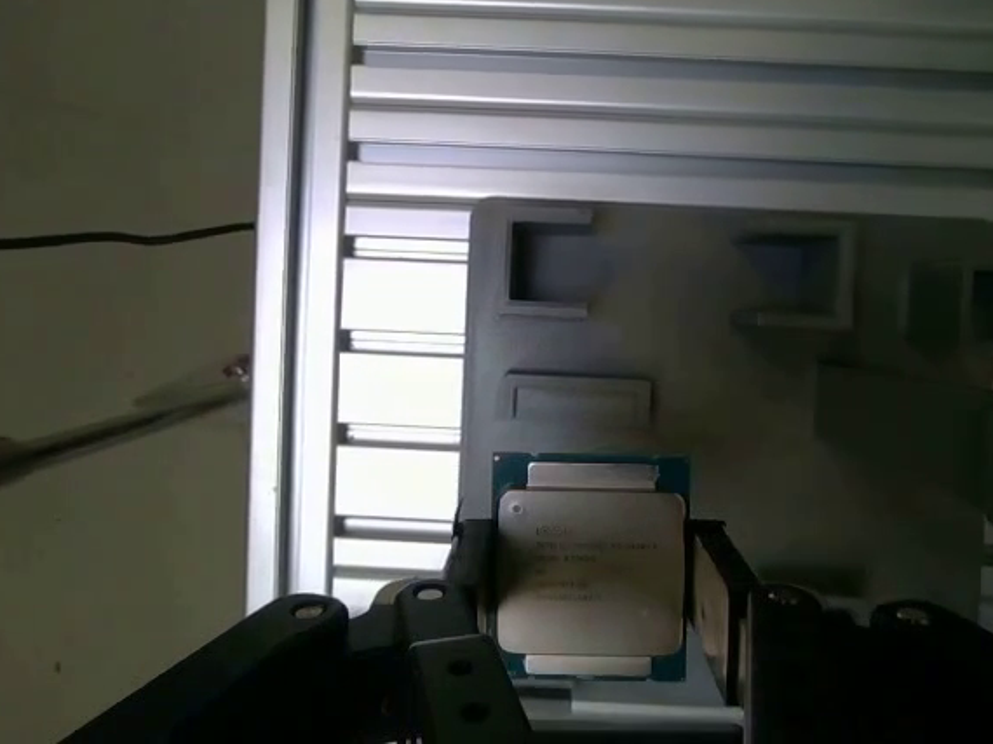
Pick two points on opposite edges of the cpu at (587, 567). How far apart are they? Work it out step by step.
Actual size ≈ 5.0 cm
Opposite edges: (585, 676), (591, 456)
Size in pixels = √((591 - 585)² + (676 - 456)²) = 220 px
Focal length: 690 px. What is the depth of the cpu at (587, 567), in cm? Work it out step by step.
Distance from the camera = focal length · actual size / size in pixels = 690 · 5.0 / 220 = 15.7 cm
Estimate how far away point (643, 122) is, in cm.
28.5
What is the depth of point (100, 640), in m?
1.151
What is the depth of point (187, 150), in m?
1.116
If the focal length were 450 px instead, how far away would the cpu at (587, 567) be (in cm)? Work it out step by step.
Distance from the camera = focal length · actual size / size in pixels = 450 · 5.0 / 220 = 10.2 cm
